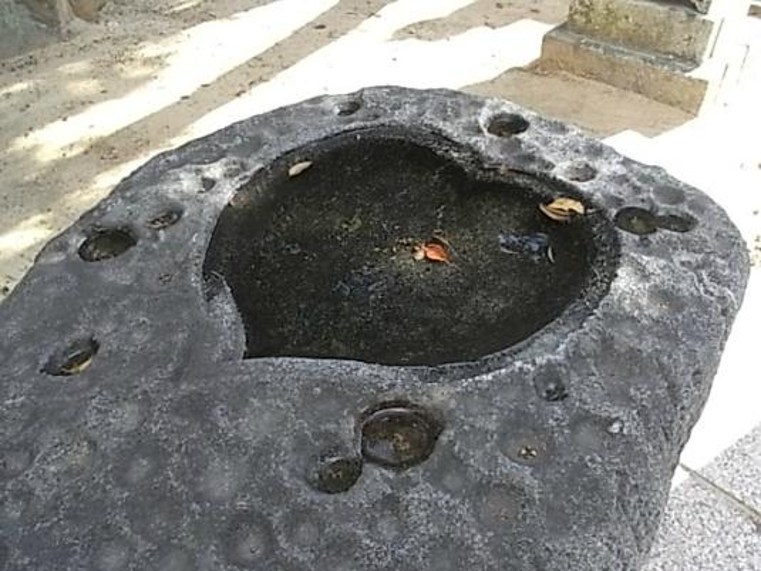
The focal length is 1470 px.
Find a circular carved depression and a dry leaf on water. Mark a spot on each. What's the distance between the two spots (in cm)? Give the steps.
Circular carved depression: pixel (400, 254), depth ≈ 181.4 cm
Dry leaf on water: pixel (562, 208), depth ≈ 166.9 cm
Difference in the image plane ≈ 18.8 cm
Depth difference = 181.4 − 166.9 = 14.5 cm
Straight-line distance = √(difference in the image plane² + depth difference²) = √(18.8² + 14.5²) = 23.7 cm
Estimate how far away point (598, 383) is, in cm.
144.6
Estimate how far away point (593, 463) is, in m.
1.387
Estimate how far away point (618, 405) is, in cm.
143.3
